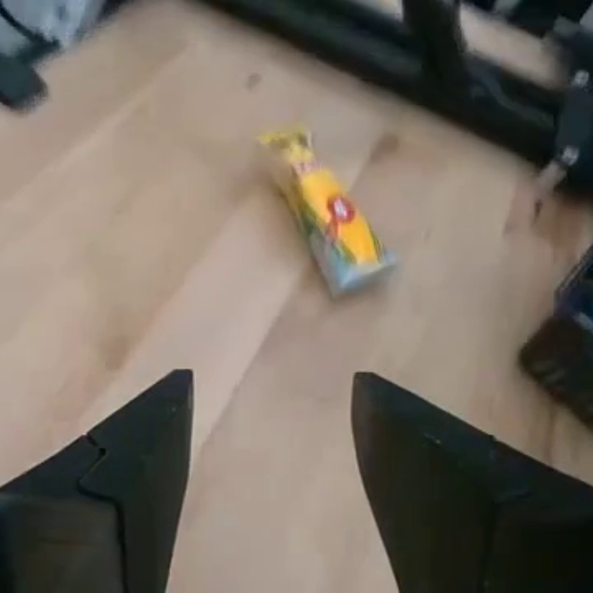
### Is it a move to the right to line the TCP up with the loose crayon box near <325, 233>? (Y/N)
Y

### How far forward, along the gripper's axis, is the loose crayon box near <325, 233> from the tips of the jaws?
6.2 in

